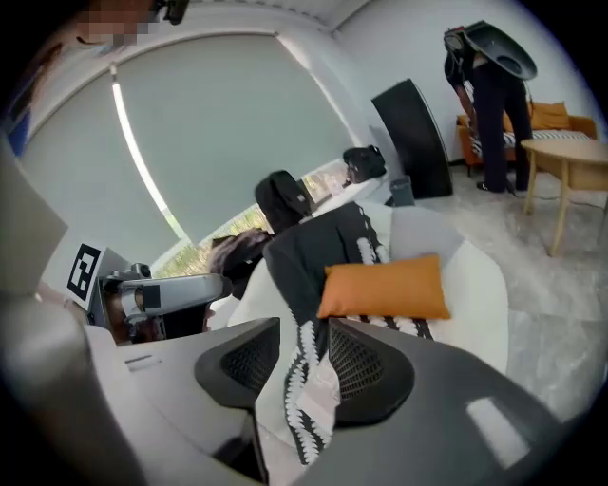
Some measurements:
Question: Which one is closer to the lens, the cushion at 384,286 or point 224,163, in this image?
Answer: The cushion at 384,286

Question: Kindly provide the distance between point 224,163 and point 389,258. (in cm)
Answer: 98.8 cm

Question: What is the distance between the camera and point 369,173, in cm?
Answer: 112.9 cm

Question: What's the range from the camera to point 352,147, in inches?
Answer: 52.2 in

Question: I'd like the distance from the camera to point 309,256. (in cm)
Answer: 55.0 cm

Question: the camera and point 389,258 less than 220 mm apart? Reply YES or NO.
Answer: NO

